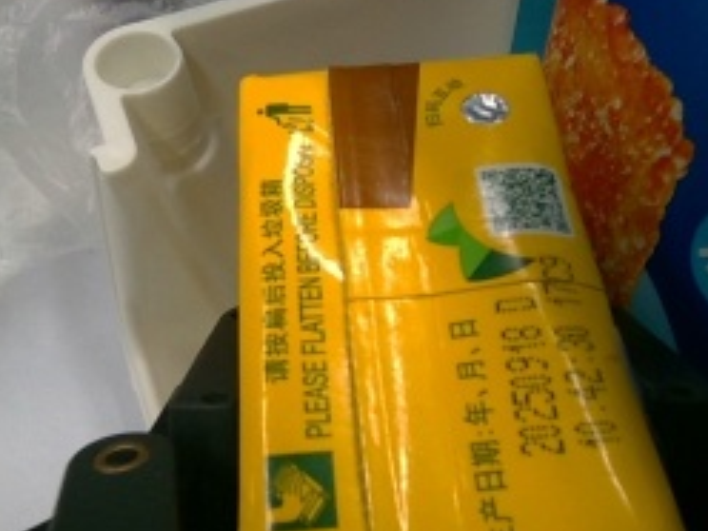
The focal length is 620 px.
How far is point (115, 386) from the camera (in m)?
0.175
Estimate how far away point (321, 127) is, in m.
0.088
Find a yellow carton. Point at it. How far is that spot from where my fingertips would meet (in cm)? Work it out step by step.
Where the fingertips would meet: pixel (416, 336), depth ≈ 11.2 cm
Yellow carton: pixel (455, 478), depth ≈ 6.7 cm
Ahead = object depth - fingertip depth = 6.7 - 11.2 = -4.5 cm
Right of the fingertips ≈ 0.1 cm
Down from the fingertips ≈ 1.3 cm
Straight-line distance = √(ahead² + right² + down²) = √((-4.5)² + 0.1² + 1.3²) = 4.7 cm
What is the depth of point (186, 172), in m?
0.136
